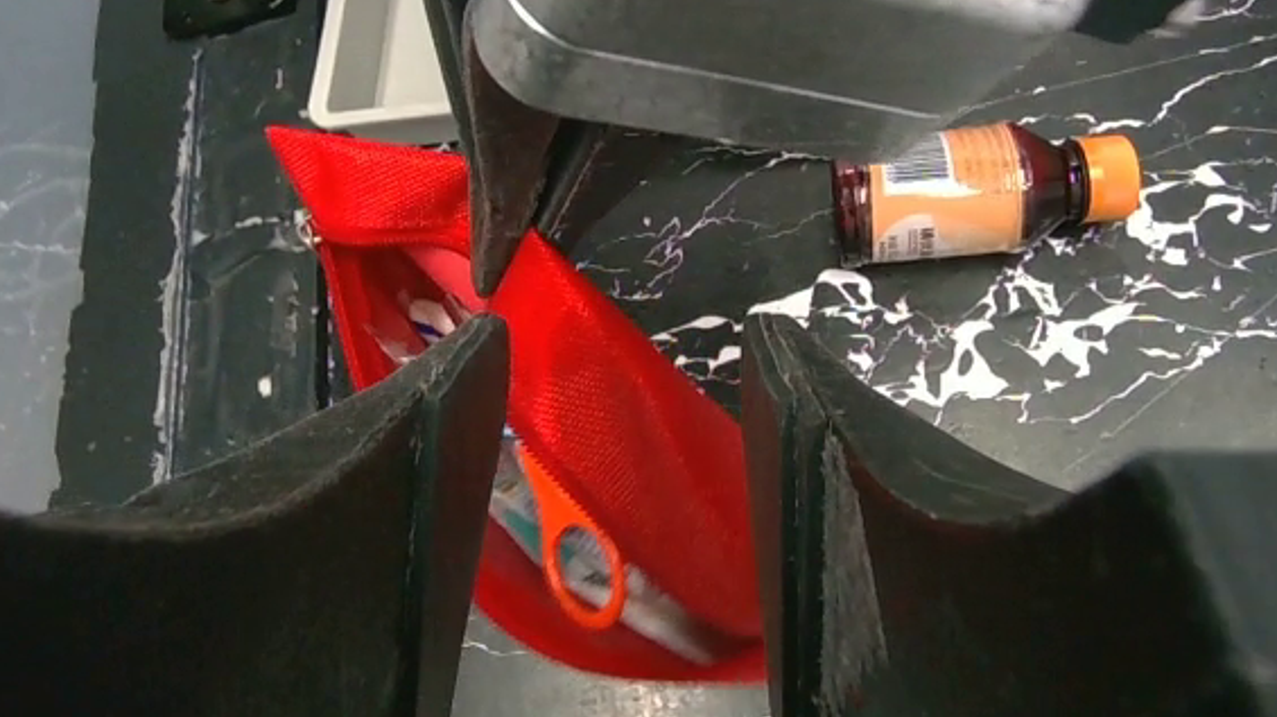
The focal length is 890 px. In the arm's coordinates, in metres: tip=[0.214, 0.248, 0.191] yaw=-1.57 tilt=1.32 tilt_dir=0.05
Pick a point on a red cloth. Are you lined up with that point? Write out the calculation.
Red cloth: pixel (620, 428)
Going straight down, the gripper lands at: (652, 369)
Error right in the image: about -0.007 m
Error up in the image: about -0.011 m
Image right, in the arm's axes = (cos(yaw), sin(yaw)) = (cos(-1.57), sin(-1.57)) = (0.001, -1.000)
Image up, in the arm's axes = (-sin(yaw), cos(yaw)) = (1.000, 0.001)
Move = error right * image right + error up * image up = -0.007 * (0.001, -1.000) + (-0.011) * (1.000, 0.001) = (-0.011, 0.007) m
Goal = tip + move = (0.214, 0.248) + (-0.011, 0.007) = (0.203, 0.255) m
Distance to move = sqrt((-0.011)^2 + 0.007^2) = 0.013 m
Lined up (within 0.02 m)? 0.013 < 0.02, so yes
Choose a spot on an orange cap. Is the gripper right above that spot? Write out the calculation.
Orange cap: pixel (1113, 168)
Going straight down, the gripper lands at: (652, 369)
Error right in the image: about 0.131 m
Error up in the image: about 0.089 m
Image right, in the arm's axes = (cos(yaw), sin(yaw)) = (cos(-1.57), sin(-1.57)) = (0.001, -1.000)
Image up, in the arm's axes = (-sin(yaw), cos(yaw)) = (1.000, 0.001)
Move = error right * image right + error up * image up = 0.131 * (0.001, -1.000) + 0.089 * (1.000, 0.001) = (0.089, -0.131) m
Goal = tip + move = (0.214, 0.248) + (0.089, -0.131) = (0.303, 0.117) m
Distance to move = sqrt(0.089^2 + (-0.131)^2) = 0.158 m
Lined up (within 0.02 m)? 0.158 >= 0.02, so no
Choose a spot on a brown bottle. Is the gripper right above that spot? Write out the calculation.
Brown bottle: pixel (977, 186)
Going straight down, the gripper lands at: (652, 369)
Error right in the image: about 0.086 m
Error up in the image: about 0.084 m
Image right, in the arm's axes = (cos(yaw), sin(yaw)) = (cos(-1.57), sin(-1.57)) = (0.001, -1.000)
Image up, in the arm's axes = (-sin(yaw), cos(yaw)) = (1.000, 0.001)
Move = error right * image right + error up * image up = 0.086 * (0.001, -1.000) + 0.084 * (1.000, 0.001) = (0.084, -0.086) m
Goal = tip + move = (0.214, 0.248) + (0.084, -0.086) = (0.298, 0.162) m
Distance to move = sqrt(0.084^2 + (-0.086)^2) = 0.120 m
Lined up (within 0.02 m)? 0.120 >= 0.02, so no
